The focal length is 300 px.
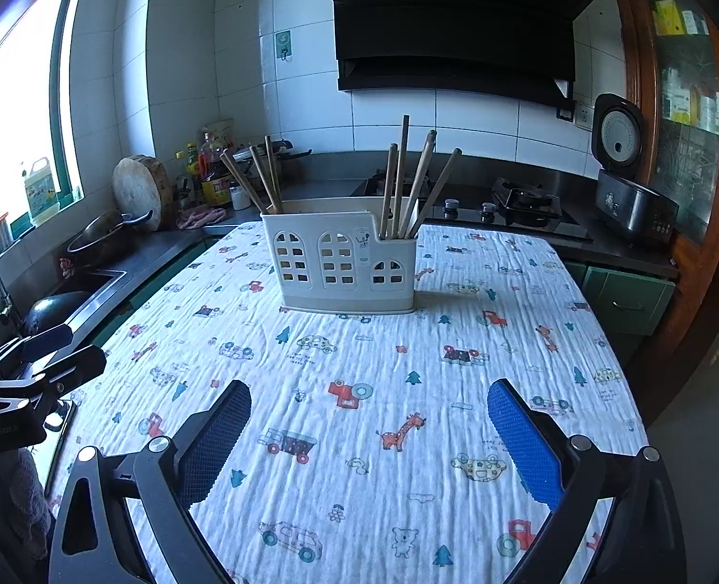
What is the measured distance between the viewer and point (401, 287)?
37.8 centimetres

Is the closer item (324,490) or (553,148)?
(324,490)

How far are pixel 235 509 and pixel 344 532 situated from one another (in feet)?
0.311

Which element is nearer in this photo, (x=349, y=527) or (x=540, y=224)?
(x=349, y=527)

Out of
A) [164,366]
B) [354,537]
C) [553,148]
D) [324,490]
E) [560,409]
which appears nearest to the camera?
[354,537]

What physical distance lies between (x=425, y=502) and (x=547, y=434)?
17.8 centimetres

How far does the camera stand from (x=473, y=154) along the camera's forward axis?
101.5 centimetres

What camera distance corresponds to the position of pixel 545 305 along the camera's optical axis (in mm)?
390

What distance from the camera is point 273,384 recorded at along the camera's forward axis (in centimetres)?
30.6

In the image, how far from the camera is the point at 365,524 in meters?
0.178

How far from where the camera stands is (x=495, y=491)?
0.187 m

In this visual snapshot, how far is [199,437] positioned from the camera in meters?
0.070

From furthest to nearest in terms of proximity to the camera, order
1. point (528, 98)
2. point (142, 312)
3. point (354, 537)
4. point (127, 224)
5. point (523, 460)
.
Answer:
point (528, 98) → point (127, 224) → point (142, 312) → point (354, 537) → point (523, 460)

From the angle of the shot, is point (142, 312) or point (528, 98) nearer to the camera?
point (142, 312)

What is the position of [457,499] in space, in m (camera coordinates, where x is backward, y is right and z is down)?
(-0.187, 0.079, 0.169)

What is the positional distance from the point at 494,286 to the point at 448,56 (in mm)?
873

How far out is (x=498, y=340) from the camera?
340 mm

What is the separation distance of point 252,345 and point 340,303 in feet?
0.428

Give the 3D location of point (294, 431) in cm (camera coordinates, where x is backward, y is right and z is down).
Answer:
(-25.6, -6.3, 13.3)

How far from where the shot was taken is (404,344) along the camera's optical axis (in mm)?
348

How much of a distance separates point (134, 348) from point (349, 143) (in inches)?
42.18

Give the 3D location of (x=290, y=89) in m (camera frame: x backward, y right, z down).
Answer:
(-1.013, -0.297, -0.860)

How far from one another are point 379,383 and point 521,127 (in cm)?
112.5
